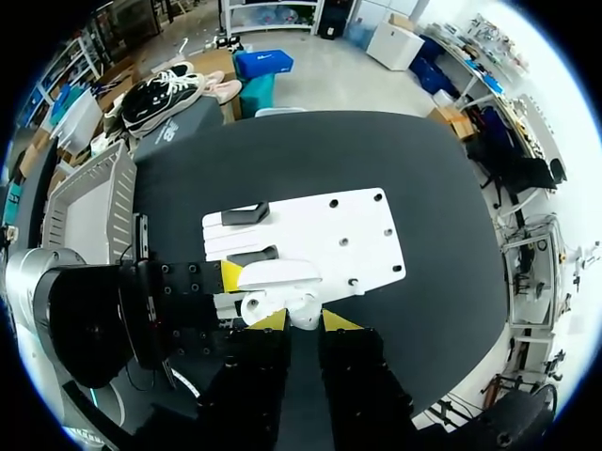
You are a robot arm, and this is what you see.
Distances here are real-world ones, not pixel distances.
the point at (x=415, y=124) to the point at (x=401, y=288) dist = 16 in.
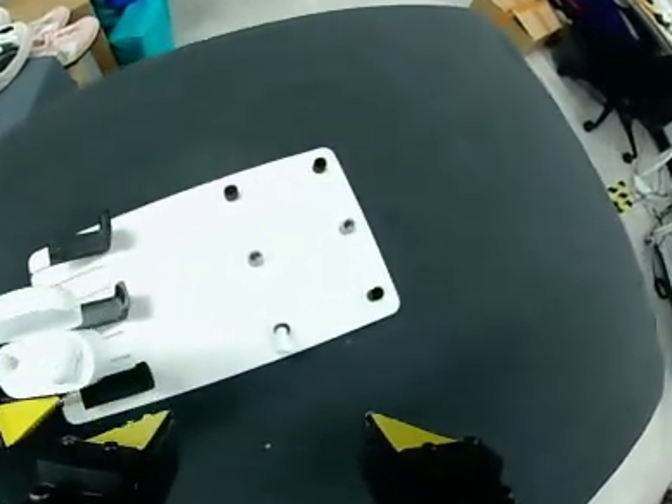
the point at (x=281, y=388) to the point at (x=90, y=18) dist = 34 in.
